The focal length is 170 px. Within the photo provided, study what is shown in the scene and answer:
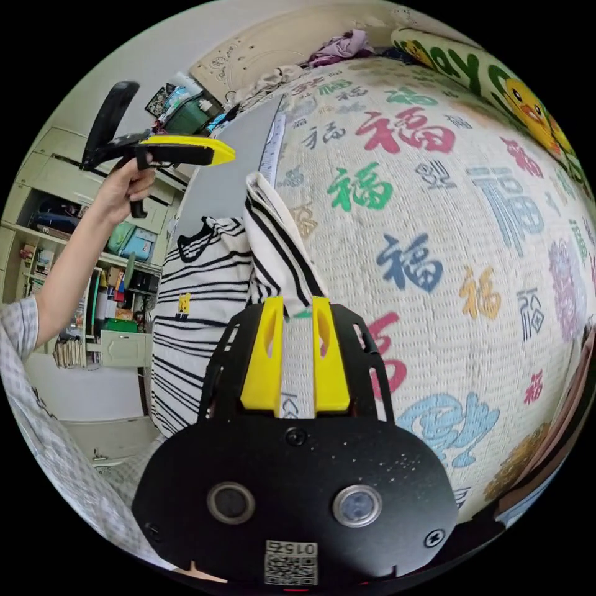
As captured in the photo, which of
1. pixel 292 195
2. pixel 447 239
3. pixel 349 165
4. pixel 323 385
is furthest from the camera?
pixel 292 195

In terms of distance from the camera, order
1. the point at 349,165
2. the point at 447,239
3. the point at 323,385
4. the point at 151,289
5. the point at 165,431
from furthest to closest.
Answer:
the point at 151,289
the point at 165,431
the point at 349,165
the point at 447,239
the point at 323,385

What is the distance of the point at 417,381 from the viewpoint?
0.625ft

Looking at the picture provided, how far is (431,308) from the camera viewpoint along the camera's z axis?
0.638ft

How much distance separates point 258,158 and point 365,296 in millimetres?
531

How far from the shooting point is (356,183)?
0.27 meters

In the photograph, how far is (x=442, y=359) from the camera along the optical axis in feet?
0.59

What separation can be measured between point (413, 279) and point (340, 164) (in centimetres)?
27.8

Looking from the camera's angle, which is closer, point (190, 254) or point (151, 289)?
point (190, 254)

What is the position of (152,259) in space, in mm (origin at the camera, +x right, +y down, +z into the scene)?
(-2000, -601, 1824)

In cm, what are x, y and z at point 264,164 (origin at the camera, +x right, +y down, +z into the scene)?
(-10.2, -39.7, 40.1)

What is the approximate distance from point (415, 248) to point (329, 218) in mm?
151

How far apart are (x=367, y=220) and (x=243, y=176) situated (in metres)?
0.43

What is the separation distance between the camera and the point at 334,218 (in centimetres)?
28.1

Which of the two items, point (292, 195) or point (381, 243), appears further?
point (292, 195)

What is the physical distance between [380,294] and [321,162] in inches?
12.66

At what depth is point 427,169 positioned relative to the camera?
0.21 meters

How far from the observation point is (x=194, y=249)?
1.544ft

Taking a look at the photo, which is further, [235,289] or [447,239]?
[235,289]

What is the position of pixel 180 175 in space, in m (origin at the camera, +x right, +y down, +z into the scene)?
(-1.255, -1.345, 1.274)

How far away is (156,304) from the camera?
584mm

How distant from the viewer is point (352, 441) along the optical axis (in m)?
0.04

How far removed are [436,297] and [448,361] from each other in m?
0.09
